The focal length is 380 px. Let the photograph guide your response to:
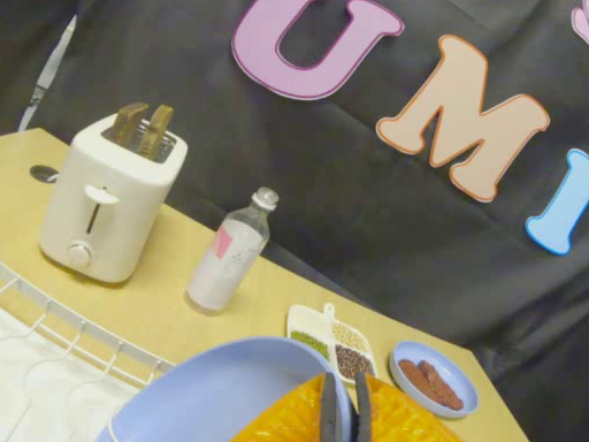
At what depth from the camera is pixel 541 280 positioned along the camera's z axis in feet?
2.530

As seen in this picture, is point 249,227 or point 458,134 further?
point 458,134

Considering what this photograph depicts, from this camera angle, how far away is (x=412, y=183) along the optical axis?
742mm

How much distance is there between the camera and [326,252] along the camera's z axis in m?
0.796

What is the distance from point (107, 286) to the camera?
40.9cm

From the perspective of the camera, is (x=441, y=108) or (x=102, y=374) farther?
(x=441, y=108)

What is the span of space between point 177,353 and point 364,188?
521 mm

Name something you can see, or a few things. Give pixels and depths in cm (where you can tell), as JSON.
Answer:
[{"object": "bottle", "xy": [228, 254], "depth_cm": 42.4}, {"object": "blue plate", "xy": [193, 421]}, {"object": "toaster", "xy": [111, 203], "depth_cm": 34.5}, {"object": "small dish", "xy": [433, 379], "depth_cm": 52.8}]

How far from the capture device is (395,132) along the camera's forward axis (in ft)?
2.339

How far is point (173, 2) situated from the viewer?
0.624m

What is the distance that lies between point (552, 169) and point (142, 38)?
3.163ft

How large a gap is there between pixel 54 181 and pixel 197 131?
1.011ft

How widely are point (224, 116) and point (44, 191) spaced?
0.382 m

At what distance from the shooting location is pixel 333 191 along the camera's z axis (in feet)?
2.478

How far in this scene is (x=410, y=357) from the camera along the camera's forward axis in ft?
1.875

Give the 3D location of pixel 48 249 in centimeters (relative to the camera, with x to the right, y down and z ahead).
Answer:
(-28.5, 3.4, 36.5)

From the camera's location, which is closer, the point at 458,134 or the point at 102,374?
the point at 102,374

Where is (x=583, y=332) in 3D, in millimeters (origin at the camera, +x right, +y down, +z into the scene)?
(818, 370, 803)
